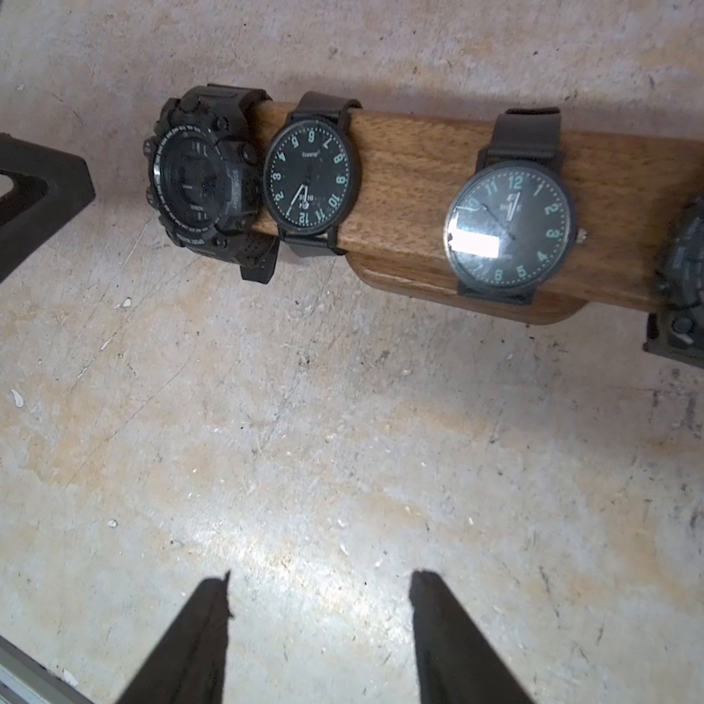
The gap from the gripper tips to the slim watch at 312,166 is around 143 millimetres.
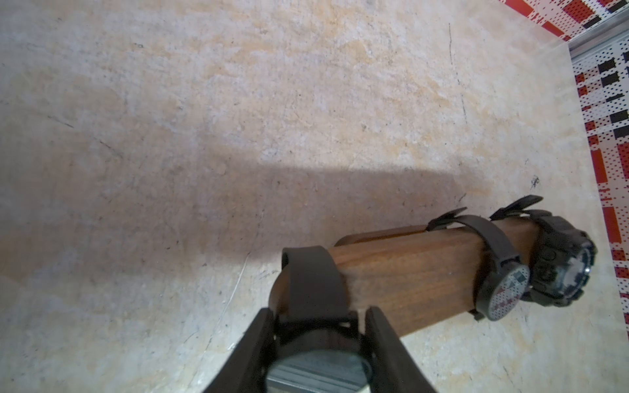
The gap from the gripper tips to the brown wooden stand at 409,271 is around 56 millimetres.
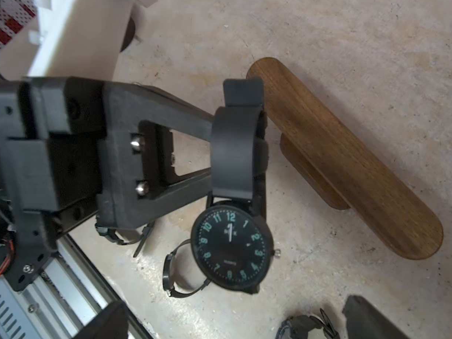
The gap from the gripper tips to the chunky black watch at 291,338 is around 200 millimetres.
